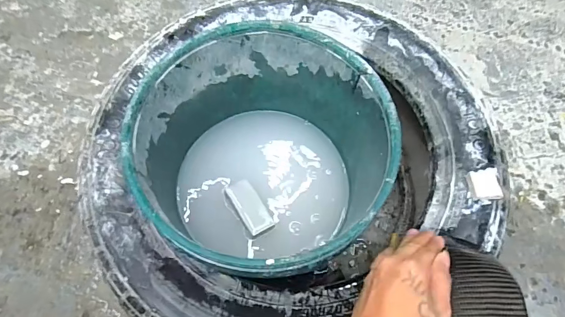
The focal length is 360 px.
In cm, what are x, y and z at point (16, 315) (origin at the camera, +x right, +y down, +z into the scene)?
(-44.7, 26.5, 61.4)

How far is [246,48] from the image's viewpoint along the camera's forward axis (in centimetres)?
50.8

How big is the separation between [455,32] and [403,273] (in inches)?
32.86

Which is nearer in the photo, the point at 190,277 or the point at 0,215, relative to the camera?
the point at 190,277

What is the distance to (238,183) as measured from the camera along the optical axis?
0.571 m

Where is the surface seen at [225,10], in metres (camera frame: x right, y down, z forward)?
(-0.097, -0.254, 0.623)

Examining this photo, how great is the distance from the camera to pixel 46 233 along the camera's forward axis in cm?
67.8

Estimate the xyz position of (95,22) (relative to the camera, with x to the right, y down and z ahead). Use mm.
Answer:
(-474, -345, 923)

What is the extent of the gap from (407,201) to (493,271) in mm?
294

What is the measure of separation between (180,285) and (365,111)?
316 mm

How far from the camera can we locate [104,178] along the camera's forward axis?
47.4 centimetres

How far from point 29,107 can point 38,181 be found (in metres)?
0.189

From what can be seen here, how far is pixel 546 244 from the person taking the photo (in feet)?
2.270

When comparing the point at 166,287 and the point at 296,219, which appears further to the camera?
the point at 296,219

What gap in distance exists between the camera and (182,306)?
1.338 feet

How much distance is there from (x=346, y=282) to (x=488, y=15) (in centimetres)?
90.0

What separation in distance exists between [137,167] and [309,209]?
274 mm

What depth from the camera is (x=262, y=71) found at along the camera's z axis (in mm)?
555

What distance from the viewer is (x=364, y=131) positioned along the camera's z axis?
0.501 m

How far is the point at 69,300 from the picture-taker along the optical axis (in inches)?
24.64

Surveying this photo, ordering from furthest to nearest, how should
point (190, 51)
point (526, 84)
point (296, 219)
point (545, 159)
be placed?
point (526, 84) > point (545, 159) > point (296, 219) > point (190, 51)

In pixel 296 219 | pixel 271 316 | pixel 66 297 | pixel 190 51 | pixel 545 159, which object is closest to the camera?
pixel 271 316

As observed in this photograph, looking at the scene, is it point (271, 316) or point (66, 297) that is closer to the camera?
point (271, 316)
